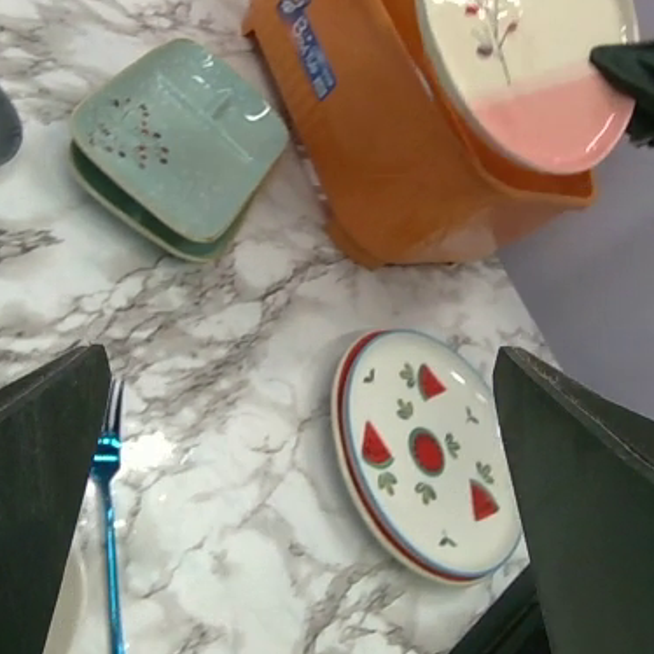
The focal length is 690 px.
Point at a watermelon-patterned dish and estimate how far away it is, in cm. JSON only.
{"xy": [417, 434], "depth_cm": 56.8}
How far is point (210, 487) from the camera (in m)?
0.45
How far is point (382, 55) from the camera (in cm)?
57.6
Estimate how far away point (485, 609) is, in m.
0.55
